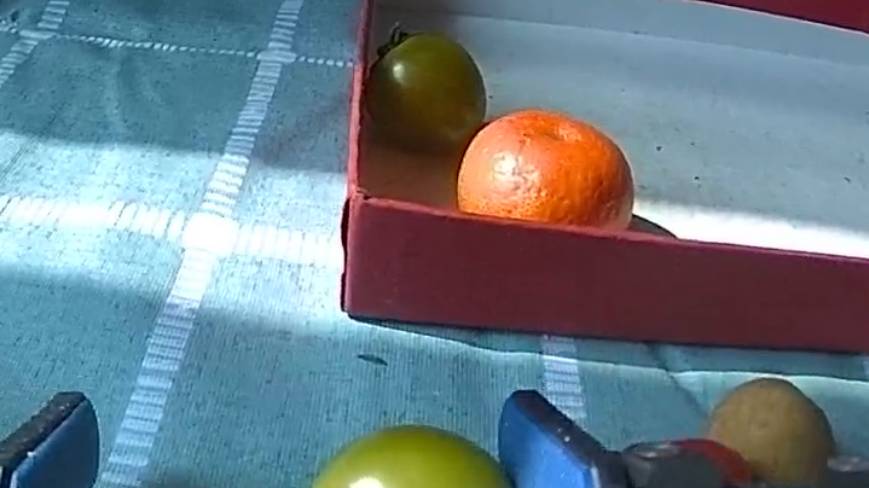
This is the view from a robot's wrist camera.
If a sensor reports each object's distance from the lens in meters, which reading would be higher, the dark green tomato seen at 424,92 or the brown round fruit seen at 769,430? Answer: the dark green tomato
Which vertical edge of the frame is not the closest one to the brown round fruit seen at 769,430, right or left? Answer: left
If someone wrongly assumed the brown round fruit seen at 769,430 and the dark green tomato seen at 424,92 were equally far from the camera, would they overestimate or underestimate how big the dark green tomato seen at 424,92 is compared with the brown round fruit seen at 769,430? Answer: underestimate
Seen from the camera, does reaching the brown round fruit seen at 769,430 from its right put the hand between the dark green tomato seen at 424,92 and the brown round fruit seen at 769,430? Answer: no
